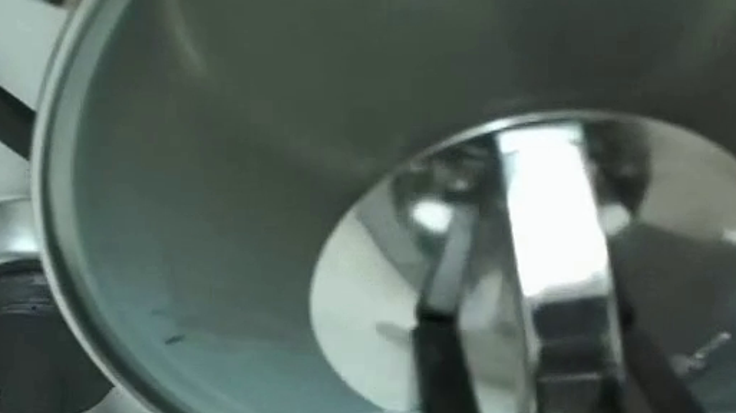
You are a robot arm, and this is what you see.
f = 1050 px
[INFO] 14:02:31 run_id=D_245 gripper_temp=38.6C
Input: Tell me if the point at column 475, row 99 is farther away than the point at column 656, row 374. Reply YES or NO.
Output: YES
Input: depth of the point @ column 557, row 245
Report lengths in centimetres. Tell me briefly.
Output: About 16.6 centimetres from the camera.
Input: Can you tell me whether the point at column 355, row 369 or the point at column 610, row 142 is closer to the camera? Tell me briefly.
Output: Looks like the point at column 610, row 142.
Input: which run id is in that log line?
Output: The run id is D_245.
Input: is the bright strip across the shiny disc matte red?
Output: No, it's shiny silver.
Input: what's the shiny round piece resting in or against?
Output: It's in or over a large grey-green round container with a rim, maybe a pot.
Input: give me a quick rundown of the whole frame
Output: Blurry close-up of a big round grey-green vessel with a pale rim. A mirror-like round metal piece sits at the lower right, with a shiny metal strip with a dark end across it. Other metal and dark items are partly visible at the left edge.
